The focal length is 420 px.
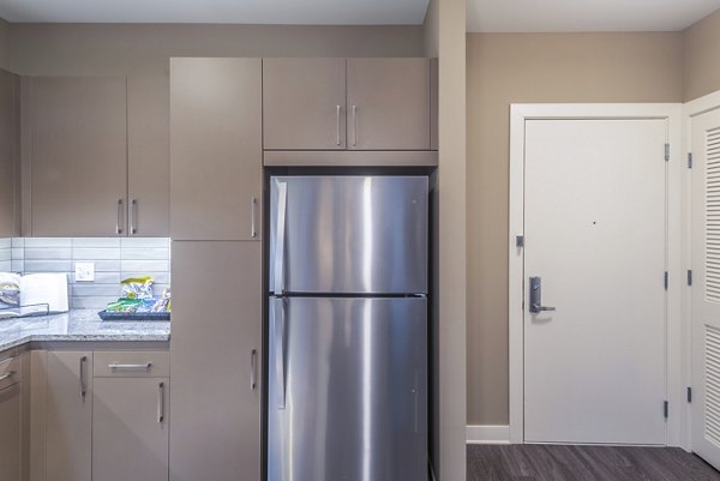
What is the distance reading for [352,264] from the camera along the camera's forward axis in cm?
199

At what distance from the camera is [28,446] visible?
201 cm

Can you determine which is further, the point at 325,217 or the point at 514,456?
the point at 514,456

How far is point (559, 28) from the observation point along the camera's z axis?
2.62 m

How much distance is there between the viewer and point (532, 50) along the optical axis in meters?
2.69

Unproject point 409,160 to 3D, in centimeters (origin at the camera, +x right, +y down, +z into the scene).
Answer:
(25, -40, 208)

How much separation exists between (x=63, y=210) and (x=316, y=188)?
1.47 m

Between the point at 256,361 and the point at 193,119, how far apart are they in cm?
124

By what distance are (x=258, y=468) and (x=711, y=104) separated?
125 inches

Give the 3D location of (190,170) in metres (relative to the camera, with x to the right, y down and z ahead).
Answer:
(-0.84, -0.35, 2.09)

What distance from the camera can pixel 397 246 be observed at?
199 cm

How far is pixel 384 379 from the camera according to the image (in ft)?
6.50

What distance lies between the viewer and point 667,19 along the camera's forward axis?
8.26 ft

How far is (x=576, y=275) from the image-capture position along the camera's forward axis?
105 inches

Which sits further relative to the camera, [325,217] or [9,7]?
[9,7]

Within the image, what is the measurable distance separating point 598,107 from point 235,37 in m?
2.32

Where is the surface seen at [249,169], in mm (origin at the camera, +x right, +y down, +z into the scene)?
(-553, -352, 2094)

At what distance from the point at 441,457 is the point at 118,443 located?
1566 millimetres

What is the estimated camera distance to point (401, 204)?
1.99m

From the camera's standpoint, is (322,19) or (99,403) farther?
(322,19)

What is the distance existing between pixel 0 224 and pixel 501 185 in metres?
2.85
